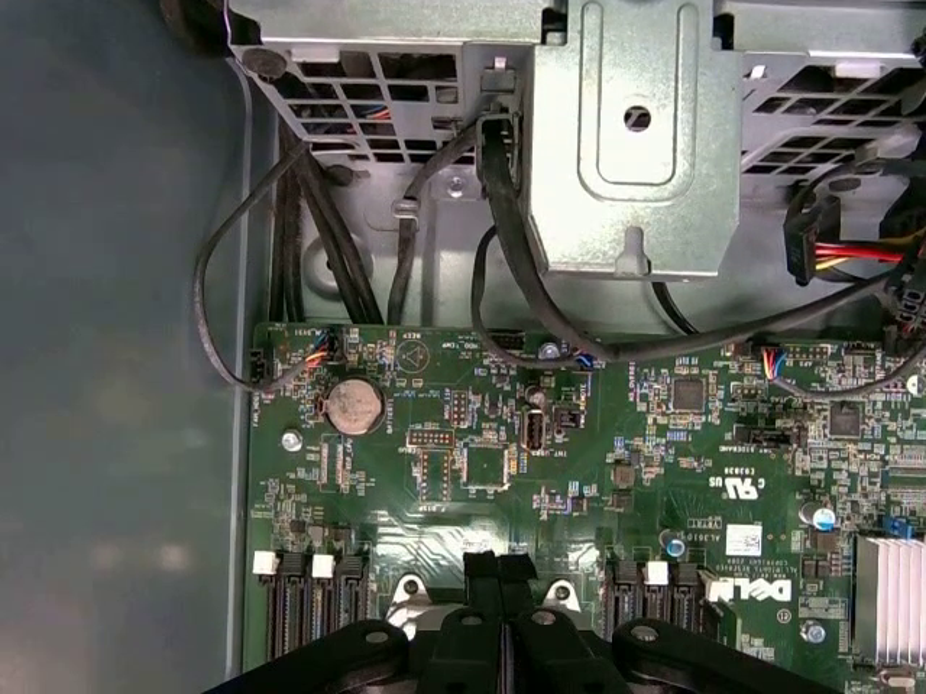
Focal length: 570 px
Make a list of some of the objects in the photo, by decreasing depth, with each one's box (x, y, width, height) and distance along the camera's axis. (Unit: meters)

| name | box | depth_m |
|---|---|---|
| black cable | [281, 172, 26, 150] | 0.227 |
| black cable | [268, 175, 20, 147] | 0.226 |
| black cable | [295, 152, 88, 172] | 0.224 |
| black cable | [653, 282, 46, 52] | 0.215 |
| green circuit board | [245, 324, 681, 369] | 0.213 |
| black cable | [470, 227, 109, 142] | 0.209 |
| black memory slot | [285, 578, 17, 74] | 0.207 |
| black memory slot | [260, 577, 18, 84] | 0.203 |
| black memory slot | [615, 561, 29, 66] | 0.202 |
| black memory slot | [645, 586, 23, 34] | 0.201 |
| black cable | [773, 343, 153, 59] | 0.199 |
| silver heat sink | [855, 538, 71, 129] | 0.198 |
| black memory slot | [336, 557, 33, 70] | 0.197 |
| black memory slot | [670, 562, 32, 71] | 0.192 |
| black cable | [388, 126, 89, 199] | 0.182 |
| black cable | [482, 121, 409, 240] | 0.140 |

